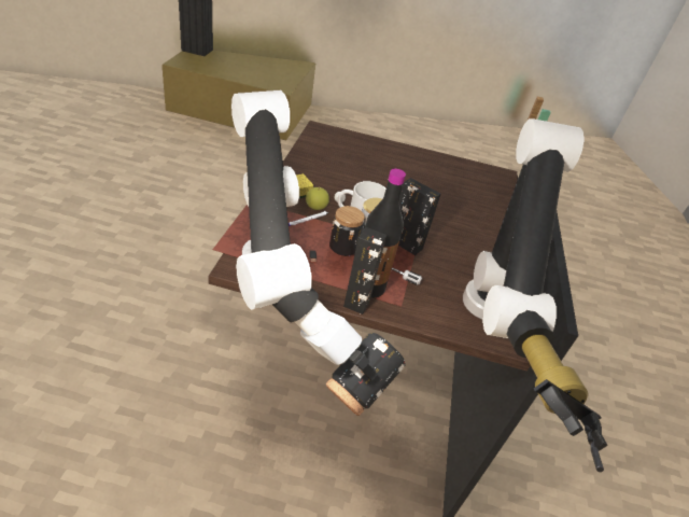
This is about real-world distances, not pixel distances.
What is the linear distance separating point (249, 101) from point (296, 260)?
368 millimetres

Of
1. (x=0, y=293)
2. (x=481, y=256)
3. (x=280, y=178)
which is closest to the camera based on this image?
(x=280, y=178)

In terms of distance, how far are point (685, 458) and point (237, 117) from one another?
195.6 centimetres

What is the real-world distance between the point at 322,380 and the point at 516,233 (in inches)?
45.30

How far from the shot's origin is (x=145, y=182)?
103.08 inches

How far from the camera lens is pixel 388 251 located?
3.453ft

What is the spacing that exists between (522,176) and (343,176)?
620 millimetres

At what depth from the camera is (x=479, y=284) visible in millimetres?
1101

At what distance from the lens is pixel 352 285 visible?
3.479ft

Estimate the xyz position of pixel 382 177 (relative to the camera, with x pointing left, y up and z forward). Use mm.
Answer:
(-114, 243, 1532)

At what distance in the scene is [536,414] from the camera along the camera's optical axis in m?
1.91

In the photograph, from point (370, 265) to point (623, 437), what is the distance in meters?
1.46

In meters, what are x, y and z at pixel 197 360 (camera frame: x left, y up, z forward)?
(0.533, -0.369, 1.862)

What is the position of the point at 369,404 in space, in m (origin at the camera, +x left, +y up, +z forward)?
(-0.041, -0.236, 0.829)

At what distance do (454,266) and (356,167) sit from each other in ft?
1.55

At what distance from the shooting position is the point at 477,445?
4.585ft

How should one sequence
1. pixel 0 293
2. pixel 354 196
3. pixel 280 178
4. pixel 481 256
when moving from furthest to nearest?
pixel 0 293
pixel 354 196
pixel 481 256
pixel 280 178

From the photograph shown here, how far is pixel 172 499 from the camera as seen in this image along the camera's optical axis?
1492 millimetres

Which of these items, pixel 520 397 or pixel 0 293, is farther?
pixel 0 293

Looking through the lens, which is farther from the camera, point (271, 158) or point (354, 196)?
point (354, 196)

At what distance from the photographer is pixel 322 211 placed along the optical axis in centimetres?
135.6

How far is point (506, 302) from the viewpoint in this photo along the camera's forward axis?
2.747 ft

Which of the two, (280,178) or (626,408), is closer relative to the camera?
(280,178)
